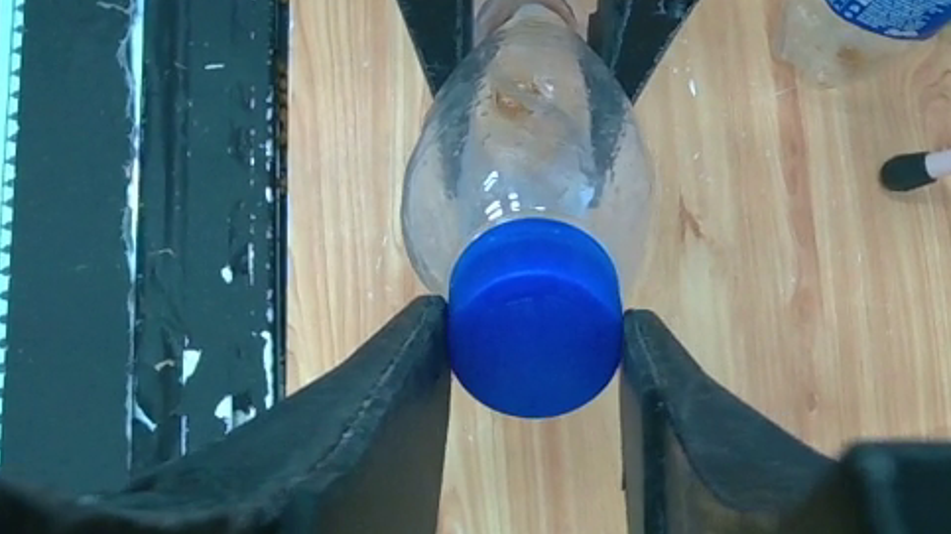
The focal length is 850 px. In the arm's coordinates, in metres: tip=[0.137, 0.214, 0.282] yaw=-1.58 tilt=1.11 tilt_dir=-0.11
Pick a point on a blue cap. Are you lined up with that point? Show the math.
Blue cap: pixel (536, 316)
Going straight down, the gripper lands at: (534, 324)
Offset right in the picture ≈ -0.002 m
Offset up in the picture ≈ 0.000 m
Picture right, in the arm's axes = (cos(yaw), sin(yaw)) = (cos(-1.58), sin(-1.58)) = (-0.009, -1.000)
Picture up, in the arm's axes = (-sin(yaw), cos(yaw)) = (1.000, -0.009)
Move = offset right × picture right + offset up × picture up = -0.002 × (-0.009, -1.000) + 0.000 × (1.000, -0.009) = (0.000, 0.002) m
Goal = tip + move = (0.137, 0.214) + (0.000, 0.002) = (0.137, 0.216) m
Length of the move = √(0.000² + 0.002²) = 0.002 m
Lined up (within 0.02 m)? 0.002 < 0.02, so yes
